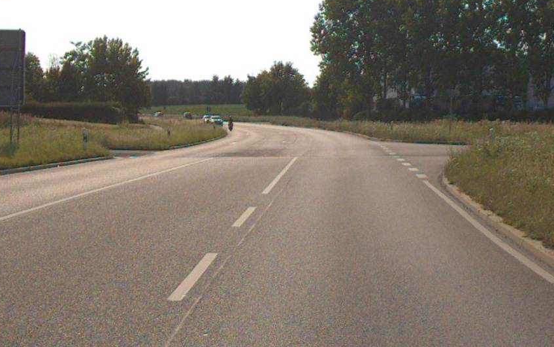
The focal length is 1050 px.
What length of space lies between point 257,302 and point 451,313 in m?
1.63

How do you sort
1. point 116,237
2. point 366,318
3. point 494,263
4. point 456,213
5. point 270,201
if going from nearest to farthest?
point 366,318
point 494,263
point 116,237
point 456,213
point 270,201

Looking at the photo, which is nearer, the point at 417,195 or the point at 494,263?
the point at 494,263

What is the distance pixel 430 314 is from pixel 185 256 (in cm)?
395

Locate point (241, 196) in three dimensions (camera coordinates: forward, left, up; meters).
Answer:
(20.36, 0.68, -0.41)

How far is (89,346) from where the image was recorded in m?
7.14

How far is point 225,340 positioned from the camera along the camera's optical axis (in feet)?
24.3

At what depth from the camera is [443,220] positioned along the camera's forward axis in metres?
15.9

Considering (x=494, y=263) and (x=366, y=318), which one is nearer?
(x=366, y=318)

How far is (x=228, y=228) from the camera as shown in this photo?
1462 centimetres

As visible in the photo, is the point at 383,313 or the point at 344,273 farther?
the point at 344,273

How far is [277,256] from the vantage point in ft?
38.5

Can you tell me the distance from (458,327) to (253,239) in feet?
18.5

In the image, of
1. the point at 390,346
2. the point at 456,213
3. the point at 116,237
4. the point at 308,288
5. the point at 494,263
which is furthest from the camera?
the point at 456,213

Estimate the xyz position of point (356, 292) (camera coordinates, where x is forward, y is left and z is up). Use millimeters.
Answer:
(9359, -703, -995)

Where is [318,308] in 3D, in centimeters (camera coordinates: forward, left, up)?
(869, -34, -104)

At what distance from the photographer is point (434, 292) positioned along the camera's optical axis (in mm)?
9404

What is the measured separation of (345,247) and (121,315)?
4849 mm

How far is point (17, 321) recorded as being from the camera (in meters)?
7.97

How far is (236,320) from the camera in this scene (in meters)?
8.15

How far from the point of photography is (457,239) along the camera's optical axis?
44.5 feet

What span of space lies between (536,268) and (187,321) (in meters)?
4.39

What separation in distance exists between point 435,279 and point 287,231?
438 cm
